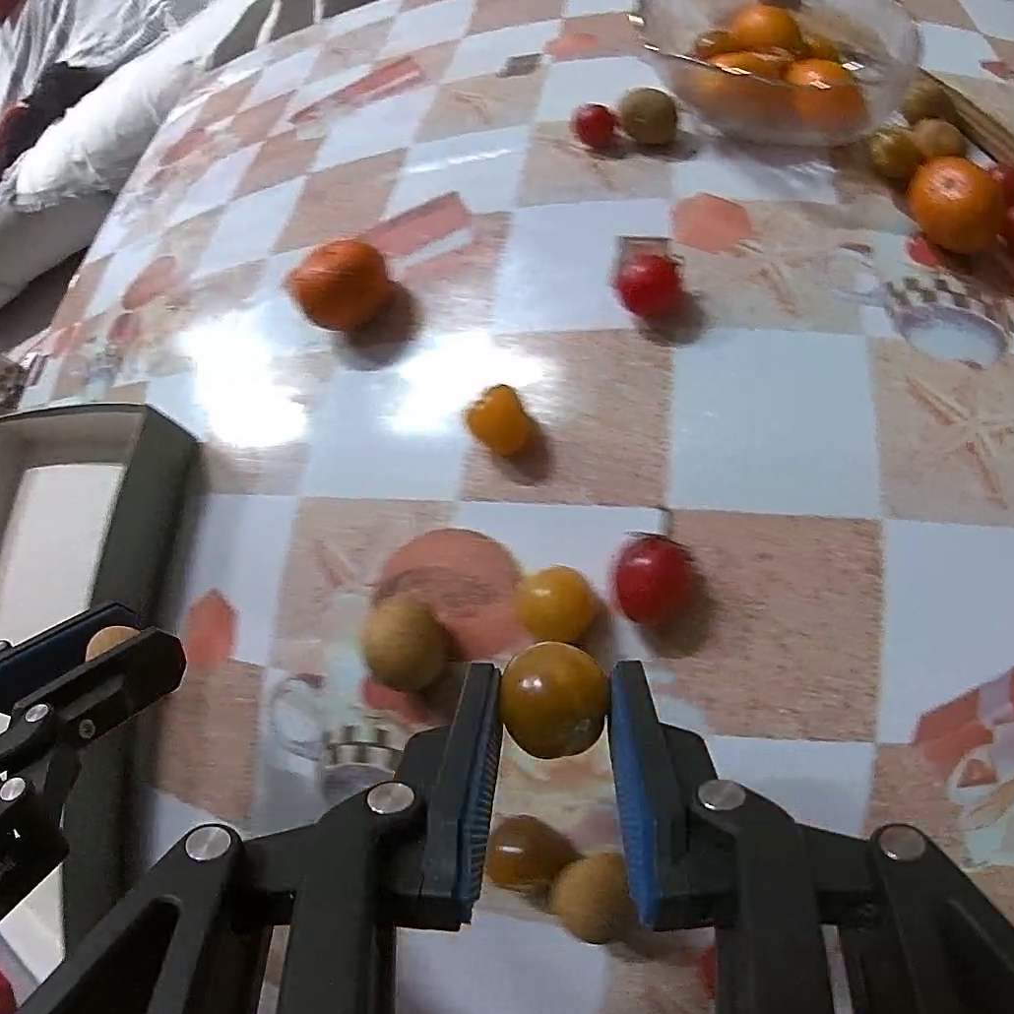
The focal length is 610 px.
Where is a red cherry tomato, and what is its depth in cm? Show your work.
Position in the image: (656, 580)
Edges: (639, 622), (667, 539)
Size in the image = √((667 − 639)² + (622 − 539)²) = 88 px
Real size ≈ 2.3 cm
Distance = focal length × real size / size in the image = 610 × 2.3 / 88 = 15.9 cm
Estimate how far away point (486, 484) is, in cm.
19.4
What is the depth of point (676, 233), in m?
0.204
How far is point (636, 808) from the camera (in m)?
0.077
